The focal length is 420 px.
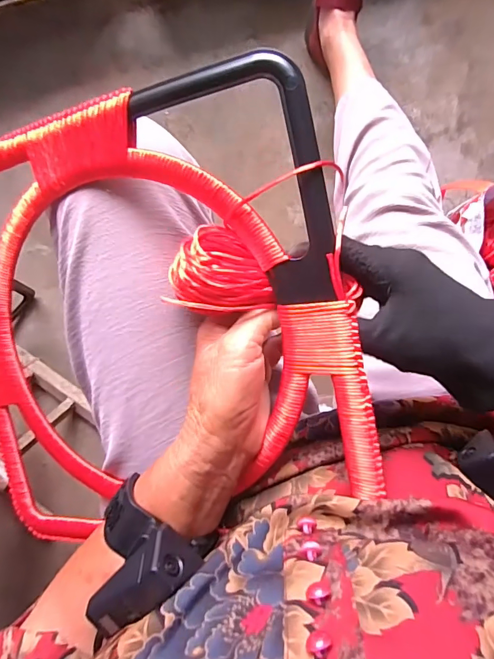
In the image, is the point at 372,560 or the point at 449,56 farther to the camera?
the point at 449,56

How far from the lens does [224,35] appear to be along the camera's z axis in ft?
2.534

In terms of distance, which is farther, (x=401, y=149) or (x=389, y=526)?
(x=401, y=149)

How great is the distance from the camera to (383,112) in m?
0.568

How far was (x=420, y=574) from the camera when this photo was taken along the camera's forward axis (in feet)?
0.674

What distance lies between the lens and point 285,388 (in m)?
0.284

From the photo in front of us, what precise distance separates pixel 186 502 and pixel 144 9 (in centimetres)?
89.6

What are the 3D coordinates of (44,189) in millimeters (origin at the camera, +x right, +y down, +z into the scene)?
(-146, -104, 303)

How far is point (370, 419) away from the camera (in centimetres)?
26.2

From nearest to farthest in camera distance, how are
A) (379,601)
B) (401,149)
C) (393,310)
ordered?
(379,601)
(393,310)
(401,149)

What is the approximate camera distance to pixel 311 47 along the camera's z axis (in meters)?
0.722

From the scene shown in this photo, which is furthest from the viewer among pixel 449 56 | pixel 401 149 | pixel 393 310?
pixel 449 56

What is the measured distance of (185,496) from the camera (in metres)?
0.265

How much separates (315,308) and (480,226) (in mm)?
383

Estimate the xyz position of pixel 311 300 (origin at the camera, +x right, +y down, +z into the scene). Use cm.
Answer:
(4.2, -2.0, 26.0)

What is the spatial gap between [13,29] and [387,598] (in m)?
1.068

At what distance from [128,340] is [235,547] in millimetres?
154

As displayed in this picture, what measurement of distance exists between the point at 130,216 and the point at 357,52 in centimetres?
55.1

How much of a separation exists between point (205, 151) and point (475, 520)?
745 millimetres

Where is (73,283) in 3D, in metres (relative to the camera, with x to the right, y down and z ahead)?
(-0.127, -0.036, 0.312)

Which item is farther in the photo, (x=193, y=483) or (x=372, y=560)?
(x=193, y=483)

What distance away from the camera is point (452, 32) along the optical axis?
740 millimetres

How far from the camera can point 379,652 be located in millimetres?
184
